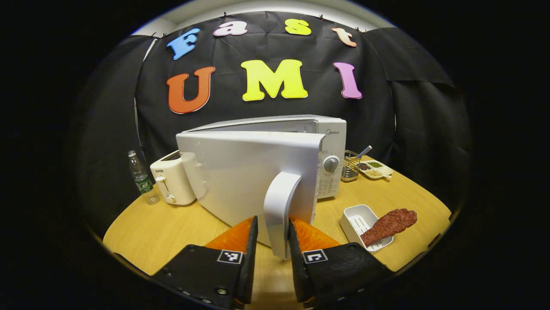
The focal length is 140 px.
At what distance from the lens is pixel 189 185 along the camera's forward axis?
0.35 meters

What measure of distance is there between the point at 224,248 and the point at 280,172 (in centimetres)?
8.7

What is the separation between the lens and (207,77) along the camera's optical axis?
0.55m

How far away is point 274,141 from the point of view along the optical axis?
0.380ft

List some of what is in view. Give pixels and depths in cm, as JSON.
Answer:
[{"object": "handle", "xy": [281, 206], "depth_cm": 10.4}, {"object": "microwave oven", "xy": [275, 142], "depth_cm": 11.6}]

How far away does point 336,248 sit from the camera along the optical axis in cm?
6.6

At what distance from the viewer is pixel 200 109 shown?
1.959ft

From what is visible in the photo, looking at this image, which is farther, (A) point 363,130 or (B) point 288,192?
(A) point 363,130

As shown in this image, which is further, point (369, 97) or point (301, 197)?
point (369, 97)

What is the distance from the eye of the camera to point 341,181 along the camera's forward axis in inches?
17.63

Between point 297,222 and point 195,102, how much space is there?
745 mm

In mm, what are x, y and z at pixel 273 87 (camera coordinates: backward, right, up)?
(-630, -1, 412)

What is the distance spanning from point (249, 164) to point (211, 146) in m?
0.07

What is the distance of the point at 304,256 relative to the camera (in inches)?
2.49

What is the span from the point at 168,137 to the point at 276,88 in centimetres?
66.5

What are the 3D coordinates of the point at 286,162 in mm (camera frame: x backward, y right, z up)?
(-116, 11, -4)

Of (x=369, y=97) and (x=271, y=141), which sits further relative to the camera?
(x=369, y=97)

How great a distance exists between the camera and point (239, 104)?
63.0 cm
